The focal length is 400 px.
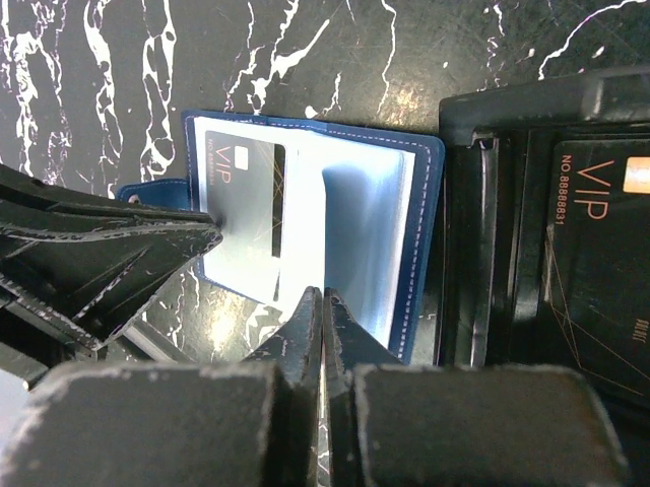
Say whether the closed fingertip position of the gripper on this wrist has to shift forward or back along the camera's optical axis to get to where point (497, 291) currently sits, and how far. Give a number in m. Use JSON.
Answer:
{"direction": "back", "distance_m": 0.019}

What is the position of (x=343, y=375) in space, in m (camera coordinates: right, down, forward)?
(0.003, 0.023, 0.071)

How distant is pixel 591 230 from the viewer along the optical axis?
0.135 m

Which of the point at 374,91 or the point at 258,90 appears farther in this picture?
the point at 258,90

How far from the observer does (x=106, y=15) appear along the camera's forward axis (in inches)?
9.17

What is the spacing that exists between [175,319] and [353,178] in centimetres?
18.9

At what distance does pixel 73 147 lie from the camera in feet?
0.934

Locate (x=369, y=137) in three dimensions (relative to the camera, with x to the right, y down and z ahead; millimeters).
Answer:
(15, -43, 153)

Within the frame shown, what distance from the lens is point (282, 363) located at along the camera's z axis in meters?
0.080

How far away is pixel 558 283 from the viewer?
5.81 inches

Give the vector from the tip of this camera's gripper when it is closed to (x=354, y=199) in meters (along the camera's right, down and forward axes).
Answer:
(0.012, -0.039, 0.010)

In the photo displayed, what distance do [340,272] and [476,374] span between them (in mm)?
129

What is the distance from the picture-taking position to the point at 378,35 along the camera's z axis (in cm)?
16.3

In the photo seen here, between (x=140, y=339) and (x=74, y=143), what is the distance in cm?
15.4

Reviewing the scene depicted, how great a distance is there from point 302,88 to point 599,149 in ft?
0.405

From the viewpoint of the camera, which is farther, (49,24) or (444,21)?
(49,24)

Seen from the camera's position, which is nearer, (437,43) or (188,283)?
(437,43)

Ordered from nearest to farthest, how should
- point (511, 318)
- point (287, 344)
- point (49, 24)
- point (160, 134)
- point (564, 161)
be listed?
point (287, 344)
point (564, 161)
point (511, 318)
point (160, 134)
point (49, 24)

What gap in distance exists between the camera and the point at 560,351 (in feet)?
0.501

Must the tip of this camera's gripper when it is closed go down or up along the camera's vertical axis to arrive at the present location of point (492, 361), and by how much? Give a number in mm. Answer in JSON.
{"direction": "down", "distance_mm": 21}

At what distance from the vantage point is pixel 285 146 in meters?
0.184

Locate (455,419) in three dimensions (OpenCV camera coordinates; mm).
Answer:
(10, 14, 32)

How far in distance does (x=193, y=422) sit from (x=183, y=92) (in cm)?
22.6

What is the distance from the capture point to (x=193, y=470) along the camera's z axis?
29 mm

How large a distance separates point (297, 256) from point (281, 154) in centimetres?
4.9

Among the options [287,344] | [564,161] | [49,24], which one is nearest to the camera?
[287,344]

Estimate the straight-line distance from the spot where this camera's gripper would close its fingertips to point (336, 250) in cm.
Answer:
2.4
